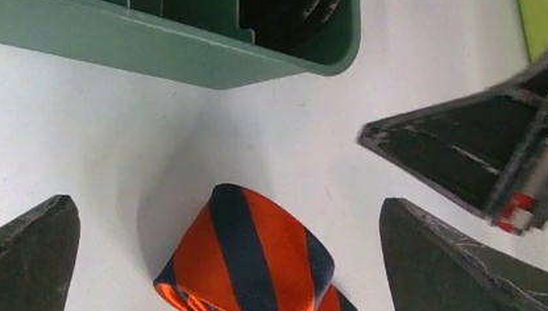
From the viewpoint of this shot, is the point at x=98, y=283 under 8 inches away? No
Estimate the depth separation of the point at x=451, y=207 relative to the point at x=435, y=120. The point at x=451, y=207 is farther by 6.9 inches.
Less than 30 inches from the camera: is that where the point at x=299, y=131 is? Yes
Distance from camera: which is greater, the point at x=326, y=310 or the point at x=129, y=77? The point at x=326, y=310 is the farther one.
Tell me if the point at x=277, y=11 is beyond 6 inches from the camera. Yes
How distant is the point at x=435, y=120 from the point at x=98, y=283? It comes to 7.4 inches.
